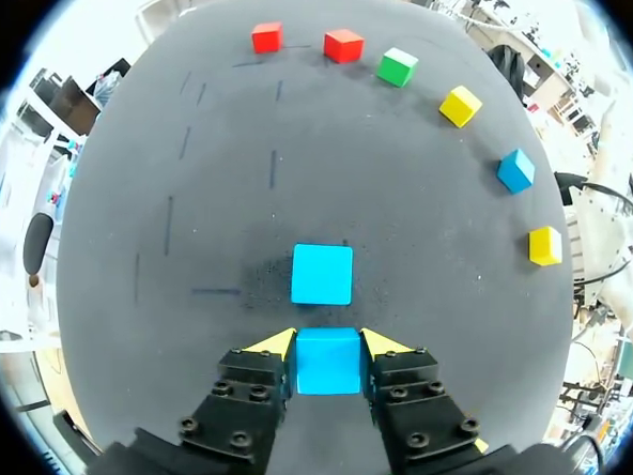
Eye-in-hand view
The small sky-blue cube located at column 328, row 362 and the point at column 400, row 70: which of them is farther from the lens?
The point at column 400, row 70

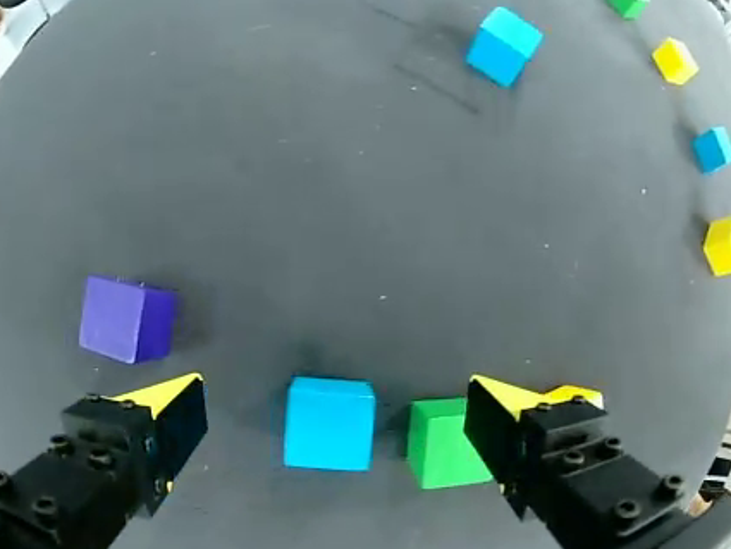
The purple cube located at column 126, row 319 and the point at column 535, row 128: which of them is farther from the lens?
The point at column 535, row 128

